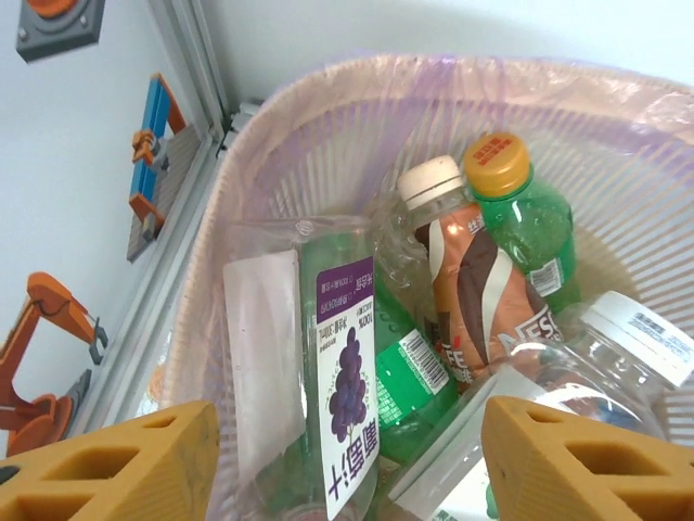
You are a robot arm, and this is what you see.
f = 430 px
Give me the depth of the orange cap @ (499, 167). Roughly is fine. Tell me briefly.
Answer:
Roughly 8 in.
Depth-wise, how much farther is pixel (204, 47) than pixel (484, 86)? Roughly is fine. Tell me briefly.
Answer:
Pixel (204, 47) sits 11 in further back.
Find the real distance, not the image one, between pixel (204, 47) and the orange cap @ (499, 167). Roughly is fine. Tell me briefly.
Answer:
The distance is about 16 in.
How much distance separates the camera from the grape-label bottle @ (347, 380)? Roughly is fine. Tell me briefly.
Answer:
I'd say 7 in.
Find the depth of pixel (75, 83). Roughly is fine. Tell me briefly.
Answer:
Pixel (75, 83) sits about 13 in away.
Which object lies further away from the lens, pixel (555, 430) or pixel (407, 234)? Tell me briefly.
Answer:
Probably pixel (407, 234).
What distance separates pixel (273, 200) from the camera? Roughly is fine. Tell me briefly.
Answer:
Roughly 7 in from the viewpoint.
